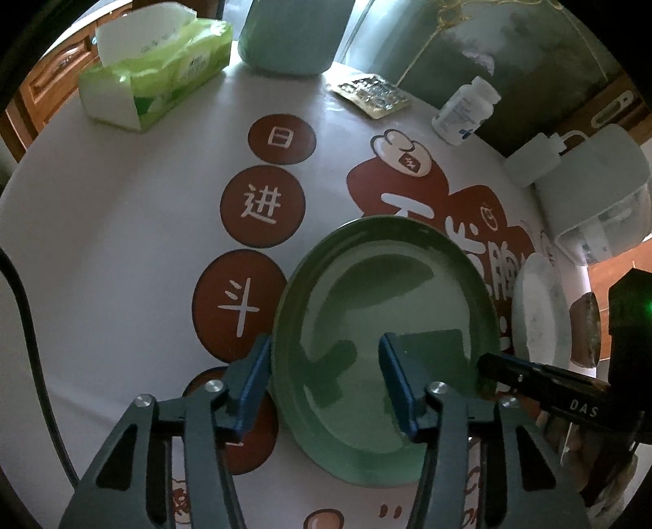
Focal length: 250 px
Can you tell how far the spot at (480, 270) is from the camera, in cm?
20.8
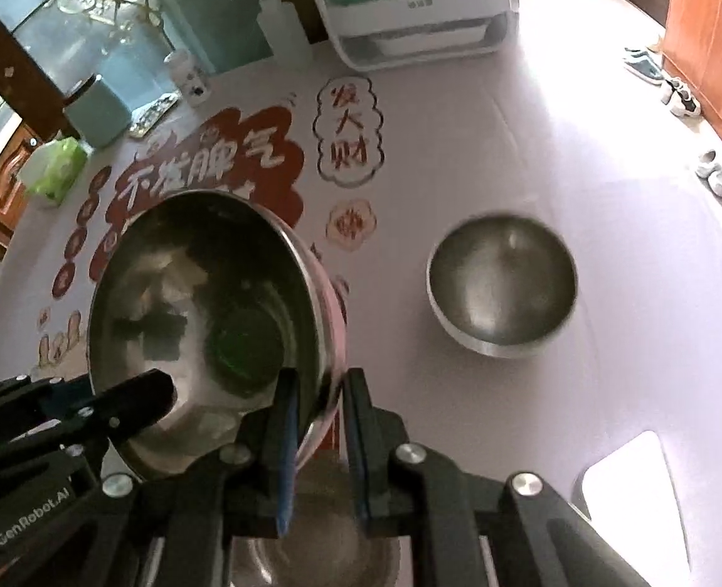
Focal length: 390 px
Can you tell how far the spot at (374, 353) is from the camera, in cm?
30.9
